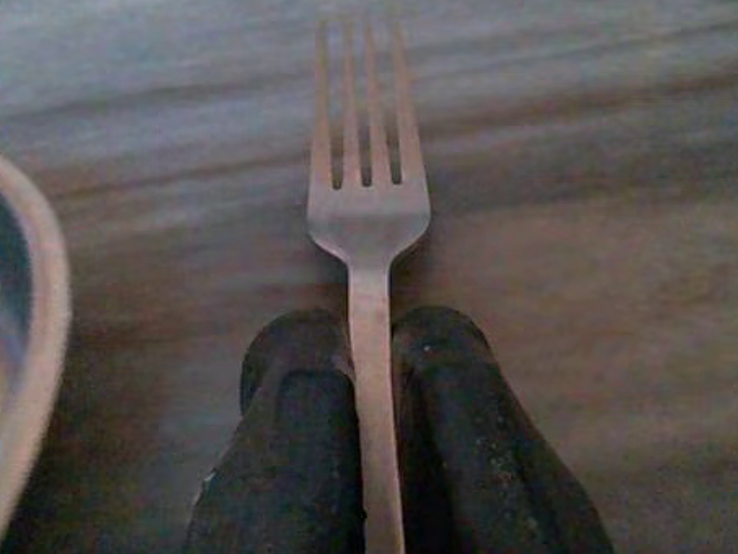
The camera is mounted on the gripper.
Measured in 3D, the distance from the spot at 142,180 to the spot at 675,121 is 12 centimeters.
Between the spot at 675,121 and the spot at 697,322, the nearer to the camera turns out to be the spot at 697,322.
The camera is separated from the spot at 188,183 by 15 centimeters.
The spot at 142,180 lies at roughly 15 centimeters from the camera.
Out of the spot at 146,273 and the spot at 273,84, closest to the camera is the spot at 146,273.
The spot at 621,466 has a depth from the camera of 9 centimeters.
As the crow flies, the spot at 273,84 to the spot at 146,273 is 7 centimeters.
